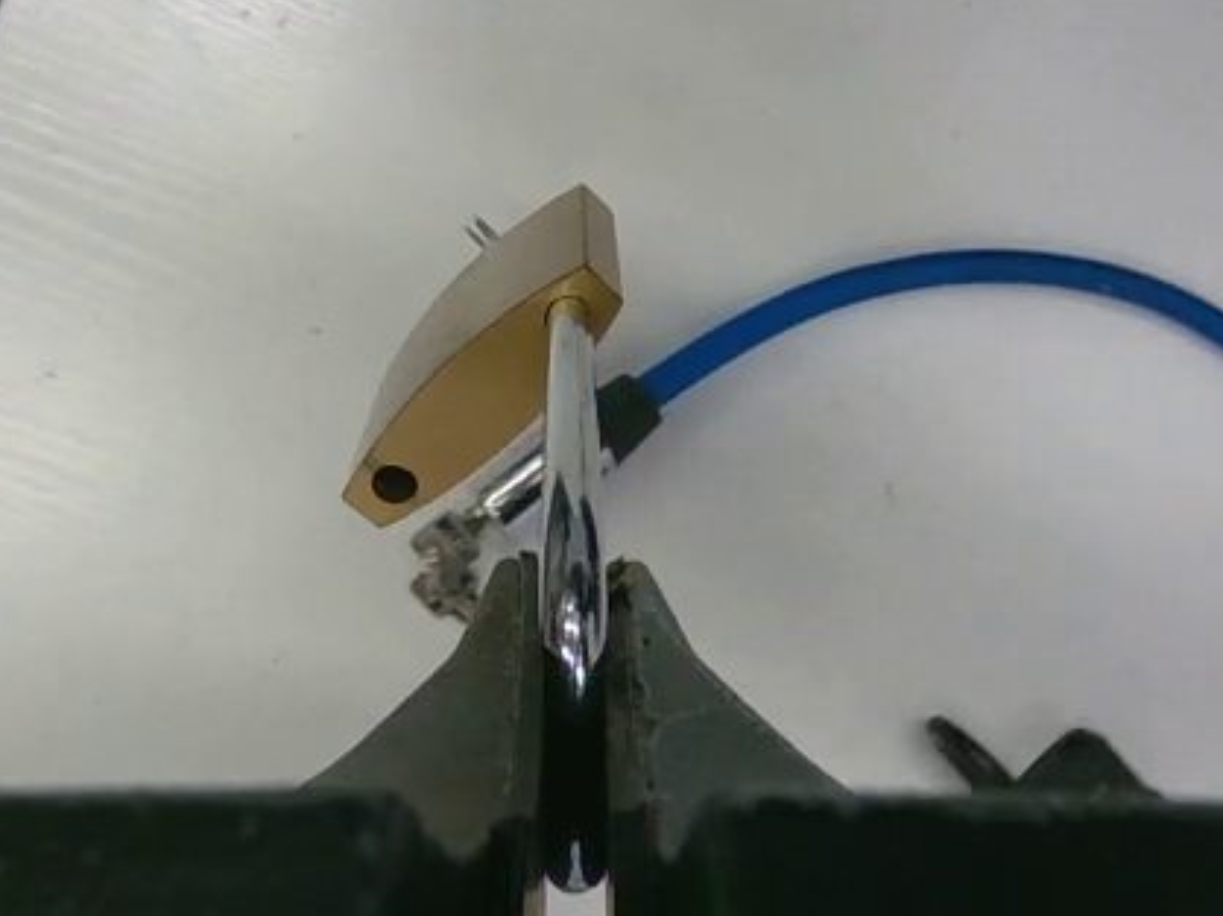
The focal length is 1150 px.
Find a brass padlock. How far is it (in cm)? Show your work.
Location: (463, 387)
Opposite edges: (361, 514), (606, 208)
Size in the image = √((606 - 361)² + (514 - 208)²) = 392 px
Real size ≈ 6.5 cm
Depth = focal length · real size / size in the image = 1150 · 6.5 / 392 = 19.1 cm
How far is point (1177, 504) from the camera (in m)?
0.427
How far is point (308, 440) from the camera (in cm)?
33.9
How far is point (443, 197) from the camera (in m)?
0.342
